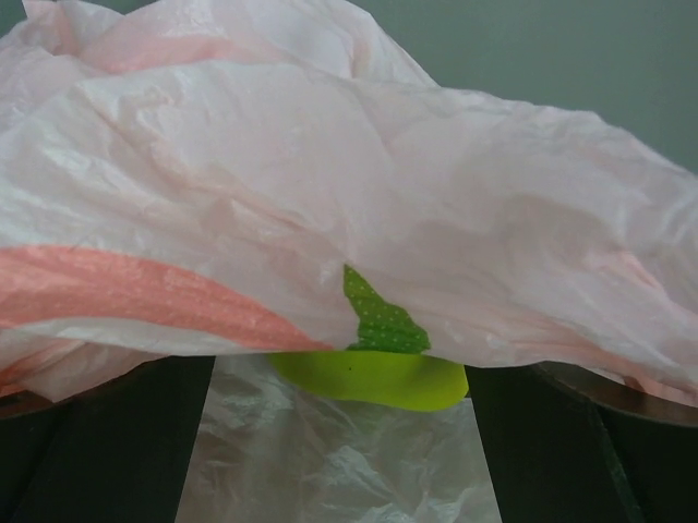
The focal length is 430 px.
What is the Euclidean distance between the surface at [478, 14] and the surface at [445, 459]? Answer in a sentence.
The actual distance between the surface at [478, 14] and the surface at [445, 459] is close to 217 mm.
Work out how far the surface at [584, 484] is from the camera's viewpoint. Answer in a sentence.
The camera sees the surface at [584, 484] at a depth of 74 mm.
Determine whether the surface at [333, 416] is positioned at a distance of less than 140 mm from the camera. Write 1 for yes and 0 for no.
0
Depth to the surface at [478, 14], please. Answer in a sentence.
The surface at [478, 14] sits 215 mm from the camera.
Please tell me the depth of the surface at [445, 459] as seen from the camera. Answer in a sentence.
The distance from the camera to the surface at [445, 459] comes out to 187 mm.
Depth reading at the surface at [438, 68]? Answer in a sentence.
The photo places the surface at [438, 68] at a depth of 208 mm.
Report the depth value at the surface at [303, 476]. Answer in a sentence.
The depth of the surface at [303, 476] is 181 mm.
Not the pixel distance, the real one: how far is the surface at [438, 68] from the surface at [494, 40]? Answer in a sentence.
The vector from the surface at [438, 68] to the surface at [494, 40] has a length of 34 mm.
